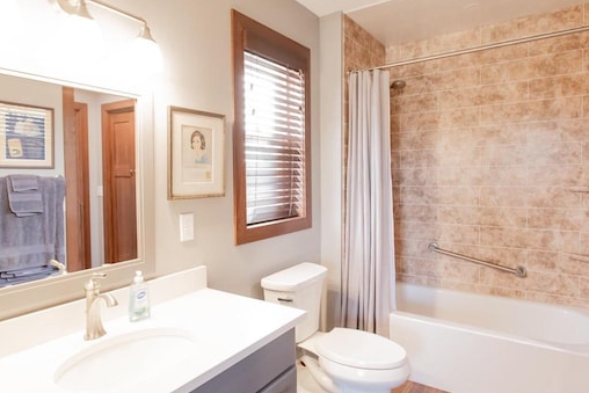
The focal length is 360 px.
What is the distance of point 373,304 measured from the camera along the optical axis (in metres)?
2.42

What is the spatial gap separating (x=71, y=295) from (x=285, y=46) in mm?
1703

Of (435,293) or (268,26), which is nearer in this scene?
(268,26)

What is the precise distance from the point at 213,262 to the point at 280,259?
21.4 inches

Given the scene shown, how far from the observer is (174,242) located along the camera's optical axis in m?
1.52

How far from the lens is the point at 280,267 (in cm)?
217

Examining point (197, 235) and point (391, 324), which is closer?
point (197, 235)

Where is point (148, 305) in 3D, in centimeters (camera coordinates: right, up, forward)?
(-53, -39, 130)

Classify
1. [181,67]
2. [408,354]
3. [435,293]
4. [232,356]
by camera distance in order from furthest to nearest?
[435,293] → [408,354] → [181,67] → [232,356]

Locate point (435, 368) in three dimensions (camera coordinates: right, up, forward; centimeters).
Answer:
(87, -106, 227)

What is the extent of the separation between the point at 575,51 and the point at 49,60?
2970 mm

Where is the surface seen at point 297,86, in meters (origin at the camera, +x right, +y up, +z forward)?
(0.02, 0.70, 2.32)

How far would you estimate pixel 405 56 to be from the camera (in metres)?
3.07

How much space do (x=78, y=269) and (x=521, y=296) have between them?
2837 mm

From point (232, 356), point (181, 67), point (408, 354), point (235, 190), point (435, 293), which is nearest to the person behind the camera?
point (232, 356)

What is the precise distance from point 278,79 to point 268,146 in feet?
1.37

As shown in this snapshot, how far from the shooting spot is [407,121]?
121 inches

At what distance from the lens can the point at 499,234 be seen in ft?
8.98

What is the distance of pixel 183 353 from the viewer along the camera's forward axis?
1.17 metres

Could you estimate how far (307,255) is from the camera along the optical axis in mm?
2443

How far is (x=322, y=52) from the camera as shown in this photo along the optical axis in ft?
8.24

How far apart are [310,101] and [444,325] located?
65.0 inches

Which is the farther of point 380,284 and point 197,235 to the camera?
point 380,284
